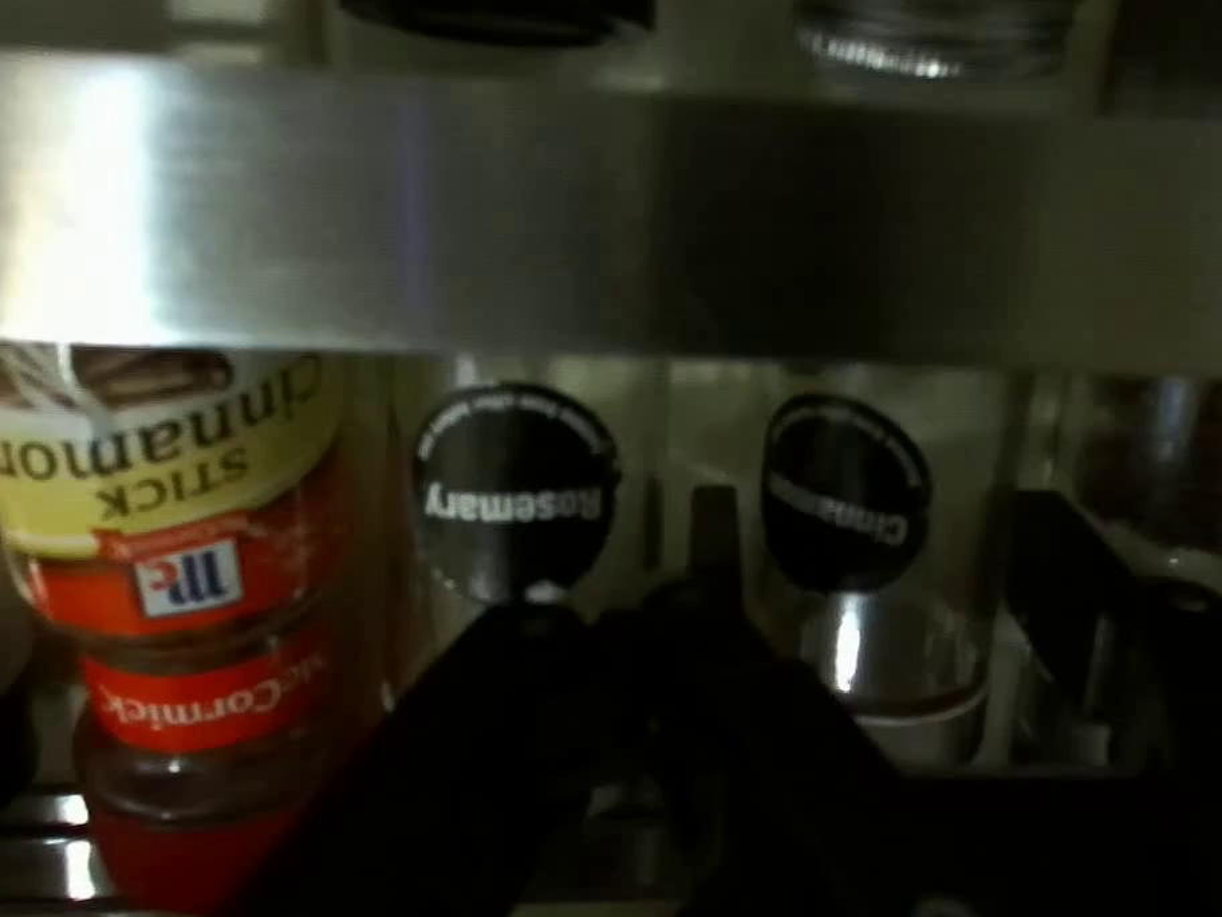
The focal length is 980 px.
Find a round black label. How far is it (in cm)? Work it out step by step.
Pixel: (516, 468)
Endpoints: (414, 493), (614, 493)
Apparent size = 614 − 414 = 200 px
Actual size ≈ 2.6 cm
Distance = focal length × actual size ÷ apparent size = 980 × 2.6 ÷ 200 = 12.7 cm
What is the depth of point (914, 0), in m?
0.136
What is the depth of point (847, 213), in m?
0.093
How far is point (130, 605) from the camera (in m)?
0.124
